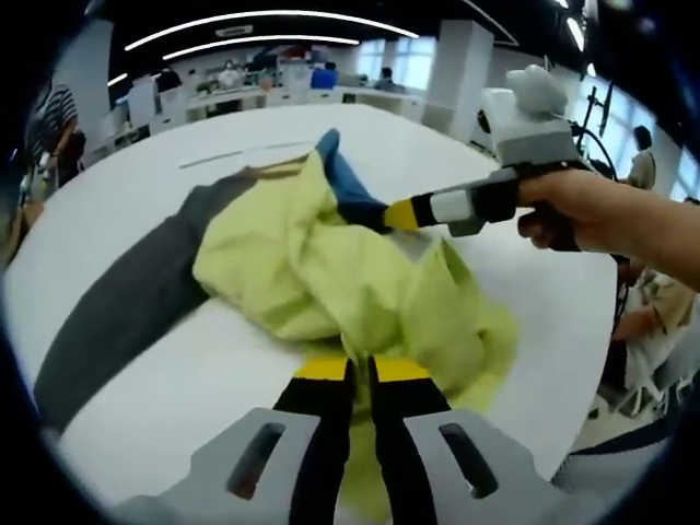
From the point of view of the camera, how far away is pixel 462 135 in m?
3.380

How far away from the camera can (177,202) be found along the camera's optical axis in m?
0.224

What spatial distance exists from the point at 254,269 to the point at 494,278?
20.4 cm

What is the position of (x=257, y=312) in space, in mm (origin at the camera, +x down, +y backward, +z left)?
(33, -129, 62)

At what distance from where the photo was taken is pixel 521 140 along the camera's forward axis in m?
0.110

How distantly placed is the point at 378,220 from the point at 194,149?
1.574 feet

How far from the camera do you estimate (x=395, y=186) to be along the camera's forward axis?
298mm

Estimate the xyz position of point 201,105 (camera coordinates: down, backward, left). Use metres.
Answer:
(-1.467, -1.472, 1.514)

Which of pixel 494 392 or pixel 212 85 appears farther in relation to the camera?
pixel 212 85

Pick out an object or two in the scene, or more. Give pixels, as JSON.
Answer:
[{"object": "white table", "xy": [143, 208]}]

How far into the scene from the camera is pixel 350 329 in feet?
0.386

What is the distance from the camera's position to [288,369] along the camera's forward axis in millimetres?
117

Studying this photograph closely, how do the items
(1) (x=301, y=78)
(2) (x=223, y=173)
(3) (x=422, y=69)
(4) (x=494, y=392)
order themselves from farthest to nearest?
(3) (x=422, y=69) → (1) (x=301, y=78) → (2) (x=223, y=173) → (4) (x=494, y=392)

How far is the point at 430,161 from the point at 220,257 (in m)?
0.399

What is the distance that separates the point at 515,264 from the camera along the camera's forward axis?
211 mm

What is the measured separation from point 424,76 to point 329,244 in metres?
5.058

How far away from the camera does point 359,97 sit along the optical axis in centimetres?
286.1

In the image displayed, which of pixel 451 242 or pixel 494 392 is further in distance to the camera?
pixel 451 242
